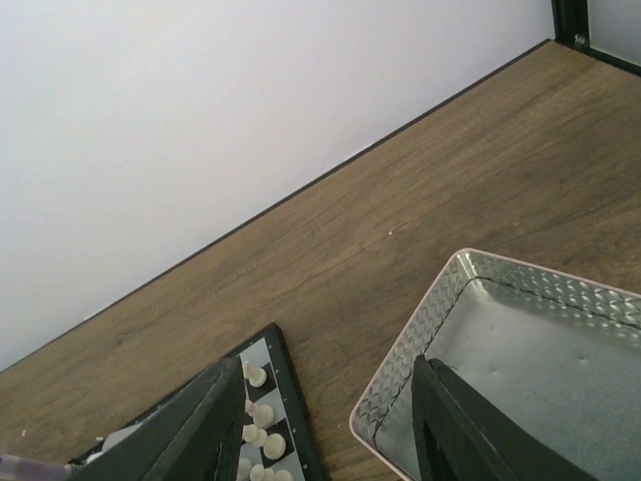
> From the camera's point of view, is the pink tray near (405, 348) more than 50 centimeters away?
No.
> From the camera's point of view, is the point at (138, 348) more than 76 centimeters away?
No.
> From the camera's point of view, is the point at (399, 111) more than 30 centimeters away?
Yes.
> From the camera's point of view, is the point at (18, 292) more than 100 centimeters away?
No.
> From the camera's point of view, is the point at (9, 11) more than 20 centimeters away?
Yes.
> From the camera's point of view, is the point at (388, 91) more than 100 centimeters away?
No.
